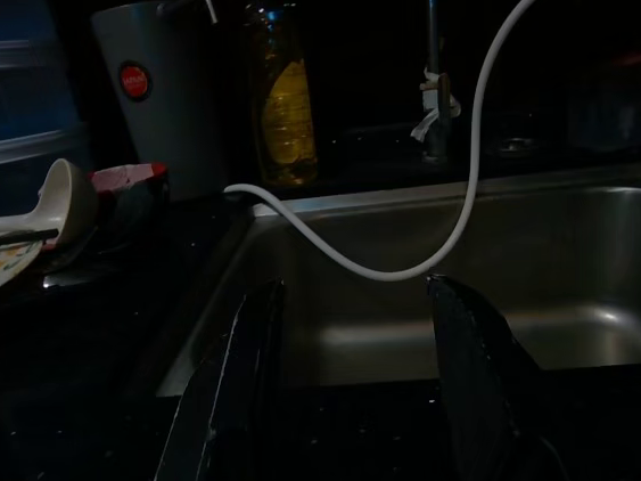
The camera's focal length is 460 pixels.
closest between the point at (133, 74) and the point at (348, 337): the point at (133, 74)
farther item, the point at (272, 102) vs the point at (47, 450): the point at (272, 102)
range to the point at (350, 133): 680 millimetres
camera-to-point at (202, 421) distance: 67 millimetres
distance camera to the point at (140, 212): 454 millimetres
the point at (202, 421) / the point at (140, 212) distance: 423 millimetres
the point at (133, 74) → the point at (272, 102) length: 177 millimetres
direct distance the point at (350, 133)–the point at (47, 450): 554 millimetres
